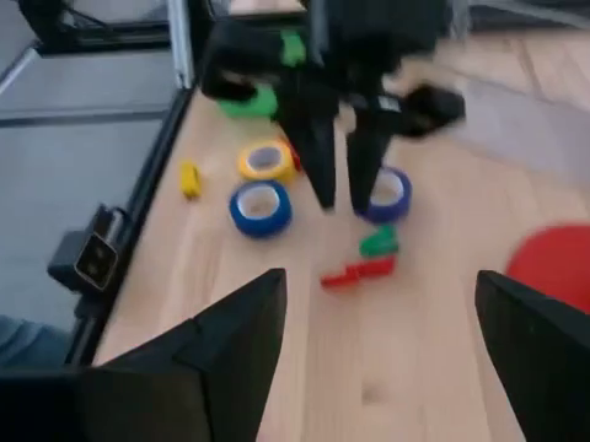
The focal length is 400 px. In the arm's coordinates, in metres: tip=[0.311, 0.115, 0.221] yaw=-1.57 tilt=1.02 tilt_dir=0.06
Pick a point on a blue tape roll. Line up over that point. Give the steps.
Blue tape roll: at (259, 204)
Spot straight below the gripper: (388, 436)
Error right in the picture: about -0.120 m
Error up in the picture: about 0.210 m
Picture right, in the arm's axes = (cos(yaw), sin(yaw)) = (cos(-1.57), sin(-1.57)) = (0.001, -1.000)
Picture up, in the arm's axes = (-sin(yaw), cos(yaw)) = (1.000, 0.001)
Move = error right * picture right + error up * picture up = -0.120 * (0.001, -1.000) + 0.210 * (1.000, 0.001) = (0.210, 0.120) m
Target = tip + move = (0.311, 0.115) + (0.210, 0.120) = (0.521, 0.235) m
Length of the move = sqrt(0.210^2 + 0.120^2) = 0.242 m
Already lined up (within 0.02 m)? 0.242 >= 0.02, so no
